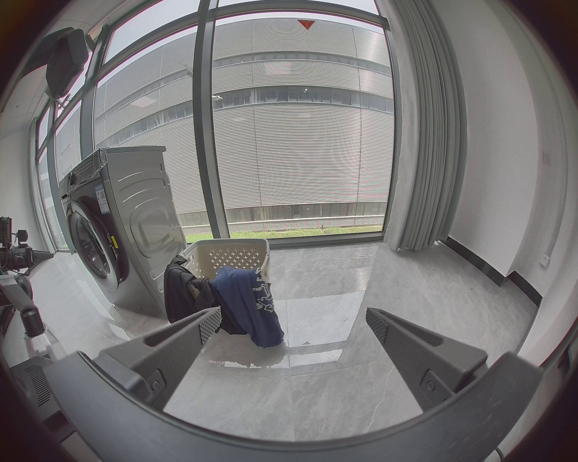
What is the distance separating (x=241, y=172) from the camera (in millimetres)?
1107

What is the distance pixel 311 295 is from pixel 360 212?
880mm

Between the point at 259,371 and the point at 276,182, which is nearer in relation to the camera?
the point at 259,371

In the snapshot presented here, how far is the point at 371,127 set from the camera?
1.01m

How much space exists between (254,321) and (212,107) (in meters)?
1.34

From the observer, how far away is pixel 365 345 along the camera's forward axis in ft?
1.73

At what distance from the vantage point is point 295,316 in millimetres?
699

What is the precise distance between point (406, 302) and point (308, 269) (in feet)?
2.08

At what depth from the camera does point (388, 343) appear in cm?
7.3

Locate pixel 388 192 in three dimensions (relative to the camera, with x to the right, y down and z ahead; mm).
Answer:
(886, -344, 1246)

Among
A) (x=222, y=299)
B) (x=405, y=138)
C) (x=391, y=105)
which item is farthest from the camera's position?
(x=391, y=105)

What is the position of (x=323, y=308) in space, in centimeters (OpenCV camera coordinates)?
(17.2, 39.1, 73.6)

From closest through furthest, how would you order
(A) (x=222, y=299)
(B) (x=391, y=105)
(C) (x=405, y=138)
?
(A) (x=222, y=299), (C) (x=405, y=138), (B) (x=391, y=105)

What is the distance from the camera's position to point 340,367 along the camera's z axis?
1.503ft

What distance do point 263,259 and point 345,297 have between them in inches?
19.25

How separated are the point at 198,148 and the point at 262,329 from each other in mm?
1081

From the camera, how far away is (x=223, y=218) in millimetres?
1207

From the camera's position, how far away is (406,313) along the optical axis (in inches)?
24.71

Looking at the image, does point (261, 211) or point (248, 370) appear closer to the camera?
point (248, 370)

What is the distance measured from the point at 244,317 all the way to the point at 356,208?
1201 millimetres

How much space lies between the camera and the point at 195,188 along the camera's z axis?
3.620ft

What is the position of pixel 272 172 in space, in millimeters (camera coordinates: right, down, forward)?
(-126, -438, 1125)
